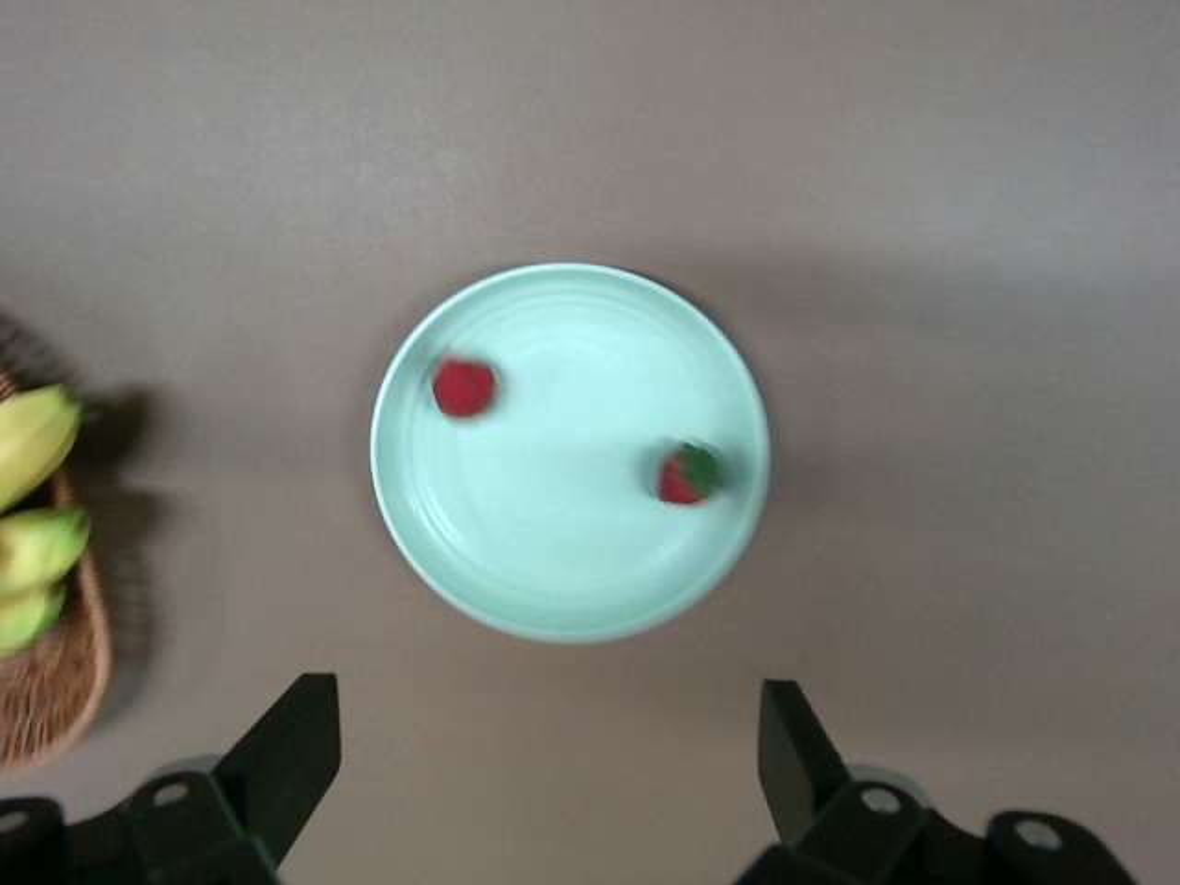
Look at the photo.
Prompt: Check whether the width of the pale green plate is under 300 mm. Return a boolean.
Response: True

Prompt: For this image, determine the depth of the brown wicker basket. Roughly is fine.
Response: 410 mm

Prompt: How far is the pale green plate from me, looking through this camera? Roughly is fine.
Response: 390 mm

